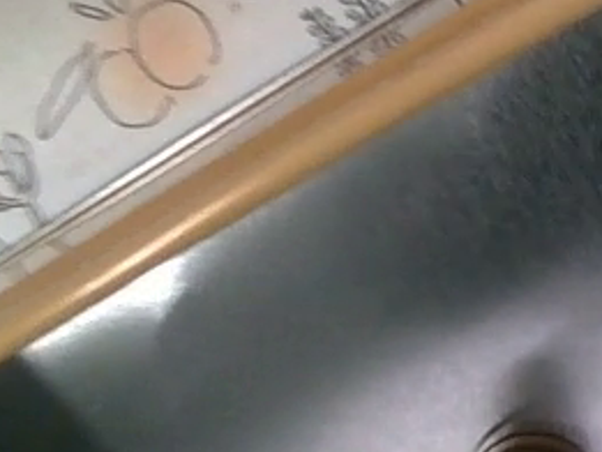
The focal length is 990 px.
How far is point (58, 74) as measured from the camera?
12.6 centimetres

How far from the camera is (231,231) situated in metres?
0.125

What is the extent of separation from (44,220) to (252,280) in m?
0.027

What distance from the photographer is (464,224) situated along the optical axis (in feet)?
0.387

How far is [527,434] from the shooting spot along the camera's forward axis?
0.125m

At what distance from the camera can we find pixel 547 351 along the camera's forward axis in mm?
121

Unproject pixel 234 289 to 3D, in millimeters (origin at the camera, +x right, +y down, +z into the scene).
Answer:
(-8, 8, 128)

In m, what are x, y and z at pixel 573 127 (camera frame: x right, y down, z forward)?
(0.031, -0.011, 0.111)

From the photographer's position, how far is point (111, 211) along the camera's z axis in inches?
5.13

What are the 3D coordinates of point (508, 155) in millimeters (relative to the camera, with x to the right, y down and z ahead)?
(24, -8, 114)

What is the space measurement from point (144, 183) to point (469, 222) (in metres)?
0.040

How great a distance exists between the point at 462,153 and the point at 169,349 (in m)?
0.046

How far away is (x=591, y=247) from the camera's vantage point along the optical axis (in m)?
0.115

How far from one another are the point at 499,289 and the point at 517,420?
0.061 ft

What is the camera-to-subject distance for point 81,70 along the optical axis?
0.125 m

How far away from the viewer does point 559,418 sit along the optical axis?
124mm

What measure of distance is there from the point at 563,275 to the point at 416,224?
0.019m
